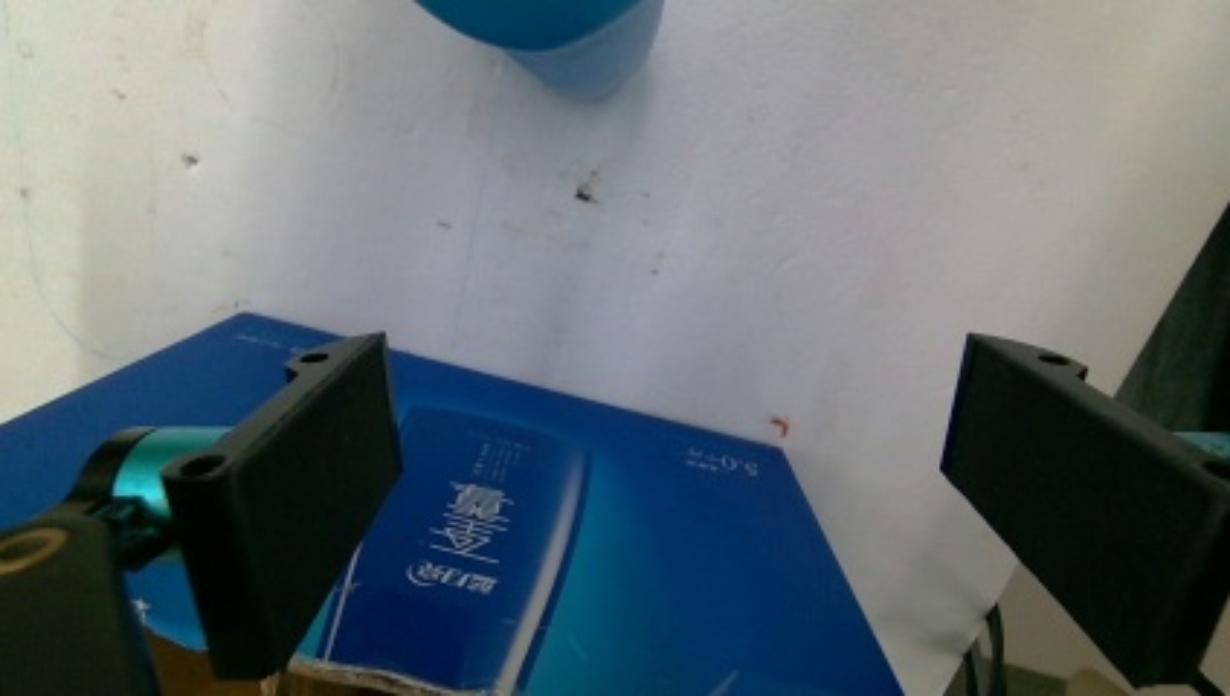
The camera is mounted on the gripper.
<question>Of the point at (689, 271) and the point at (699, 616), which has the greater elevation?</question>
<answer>the point at (699, 616)</answer>
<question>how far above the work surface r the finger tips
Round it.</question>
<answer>6 in</answer>
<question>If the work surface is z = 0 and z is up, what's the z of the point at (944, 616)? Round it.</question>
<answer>0 in</answer>
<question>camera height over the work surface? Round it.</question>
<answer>10 in</answer>
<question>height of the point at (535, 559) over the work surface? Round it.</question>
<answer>5 in</answer>
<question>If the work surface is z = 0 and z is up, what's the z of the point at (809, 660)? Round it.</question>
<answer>5 in</answer>
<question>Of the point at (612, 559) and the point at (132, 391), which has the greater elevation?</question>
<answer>the point at (612, 559)</answer>
